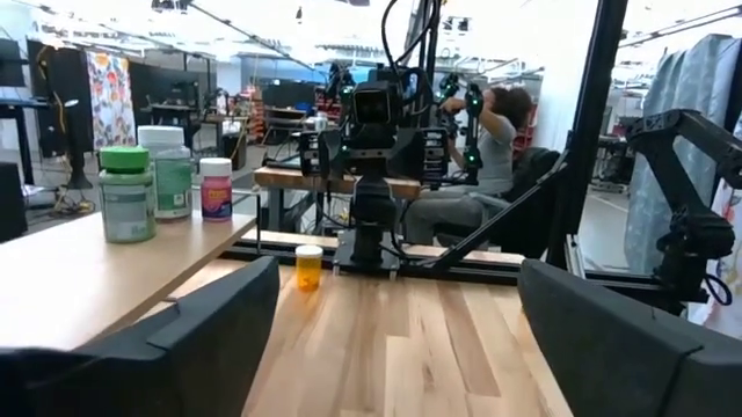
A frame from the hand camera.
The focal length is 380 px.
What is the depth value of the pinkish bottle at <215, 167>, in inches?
19.0 inches
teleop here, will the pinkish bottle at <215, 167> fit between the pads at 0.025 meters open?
No
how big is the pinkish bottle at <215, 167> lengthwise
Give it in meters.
0.084 meters
